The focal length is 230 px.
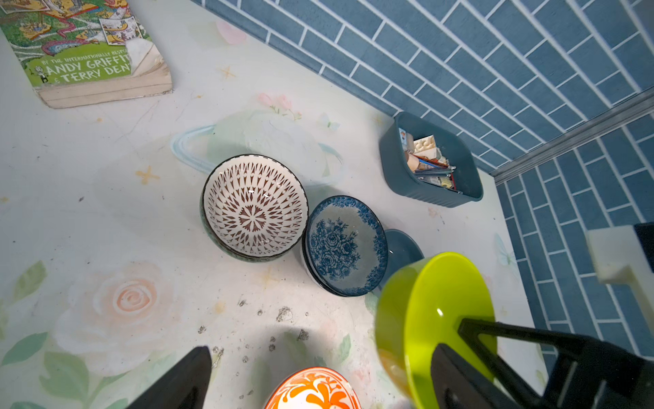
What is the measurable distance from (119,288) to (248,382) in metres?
0.164

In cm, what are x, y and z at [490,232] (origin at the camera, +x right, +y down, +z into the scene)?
(45.7, 3.3, 61.0)

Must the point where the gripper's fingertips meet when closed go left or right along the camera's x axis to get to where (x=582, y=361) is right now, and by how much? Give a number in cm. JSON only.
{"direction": "right", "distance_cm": 16.2}

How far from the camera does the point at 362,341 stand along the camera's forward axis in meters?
0.332

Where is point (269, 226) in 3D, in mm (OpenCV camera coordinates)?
(-64, 10, 296)

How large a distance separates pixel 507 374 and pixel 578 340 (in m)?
0.051

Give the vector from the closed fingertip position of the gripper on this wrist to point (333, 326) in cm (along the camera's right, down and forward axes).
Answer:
(2.0, 9.0, 22.4)

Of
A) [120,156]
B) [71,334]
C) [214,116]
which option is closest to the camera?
[71,334]

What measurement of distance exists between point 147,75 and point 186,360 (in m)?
0.334

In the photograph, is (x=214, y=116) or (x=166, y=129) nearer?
(x=166, y=129)

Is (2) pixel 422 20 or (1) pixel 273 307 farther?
(2) pixel 422 20

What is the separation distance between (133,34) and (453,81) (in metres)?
0.582

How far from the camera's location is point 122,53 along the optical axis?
276mm

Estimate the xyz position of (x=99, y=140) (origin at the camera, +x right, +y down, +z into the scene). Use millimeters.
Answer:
(-255, -86, 265)

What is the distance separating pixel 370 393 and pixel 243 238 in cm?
26.0

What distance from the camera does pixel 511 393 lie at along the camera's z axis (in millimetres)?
146

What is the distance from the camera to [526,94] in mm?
524

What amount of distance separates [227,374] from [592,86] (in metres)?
0.846

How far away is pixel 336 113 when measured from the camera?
0.475 meters

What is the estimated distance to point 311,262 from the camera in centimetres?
26.6

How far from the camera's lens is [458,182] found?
0.537 m

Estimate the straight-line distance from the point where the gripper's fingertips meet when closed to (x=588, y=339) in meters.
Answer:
0.185

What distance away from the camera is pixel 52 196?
23.0cm

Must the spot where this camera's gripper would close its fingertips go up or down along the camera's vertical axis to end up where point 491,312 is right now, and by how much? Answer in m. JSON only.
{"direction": "down", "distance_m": 0.027}

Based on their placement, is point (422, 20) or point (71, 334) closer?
point (71, 334)

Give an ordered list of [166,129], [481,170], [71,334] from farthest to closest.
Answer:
[481,170] > [166,129] > [71,334]

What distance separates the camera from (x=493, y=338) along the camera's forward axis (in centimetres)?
18.7
